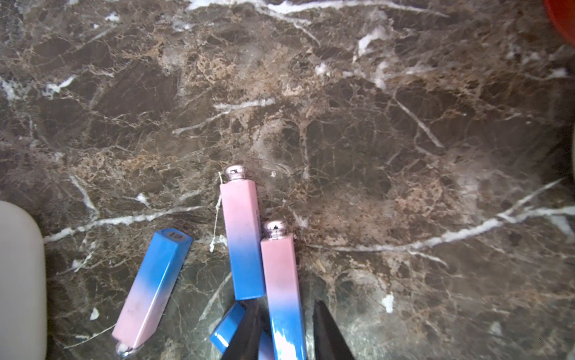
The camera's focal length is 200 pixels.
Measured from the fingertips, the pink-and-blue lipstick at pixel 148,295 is 0.10m away.
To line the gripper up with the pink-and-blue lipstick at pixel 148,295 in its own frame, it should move 0.09m to the left and 0.03m down.
